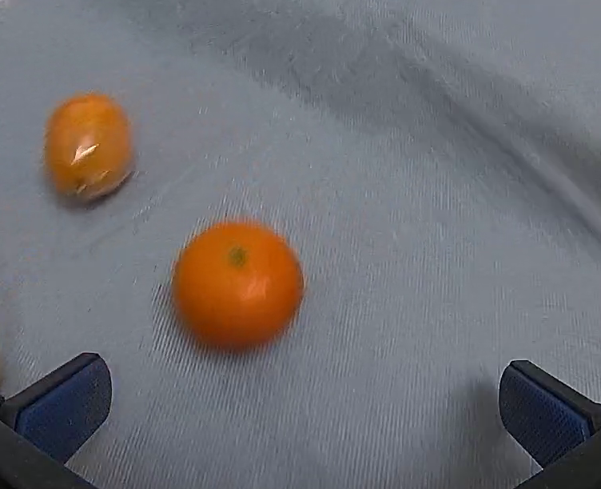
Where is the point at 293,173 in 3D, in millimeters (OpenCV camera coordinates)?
(-2, -24, 201)

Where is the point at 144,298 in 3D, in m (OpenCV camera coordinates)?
(-0.048, 0.016, 0.178)

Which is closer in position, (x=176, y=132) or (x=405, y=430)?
(x=405, y=430)

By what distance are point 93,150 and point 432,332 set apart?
127mm

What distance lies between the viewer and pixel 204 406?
15.6cm

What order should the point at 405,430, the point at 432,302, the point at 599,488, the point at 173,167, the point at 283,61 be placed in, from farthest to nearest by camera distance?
the point at 283,61 → the point at 173,167 → the point at 432,302 → the point at 405,430 → the point at 599,488

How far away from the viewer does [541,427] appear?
10.9 centimetres

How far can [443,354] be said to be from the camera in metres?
0.158

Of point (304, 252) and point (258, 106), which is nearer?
point (304, 252)

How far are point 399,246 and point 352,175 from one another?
32 mm

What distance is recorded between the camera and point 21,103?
0.782 ft

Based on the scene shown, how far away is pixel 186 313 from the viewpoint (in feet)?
0.529

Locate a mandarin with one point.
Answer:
[238, 286]

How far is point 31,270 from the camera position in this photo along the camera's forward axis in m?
0.188

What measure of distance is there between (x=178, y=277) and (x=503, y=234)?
0.322 feet

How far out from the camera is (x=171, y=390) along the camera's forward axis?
0.159 metres

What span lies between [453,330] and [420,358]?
0.013 meters

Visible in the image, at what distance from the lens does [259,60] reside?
0.236 metres
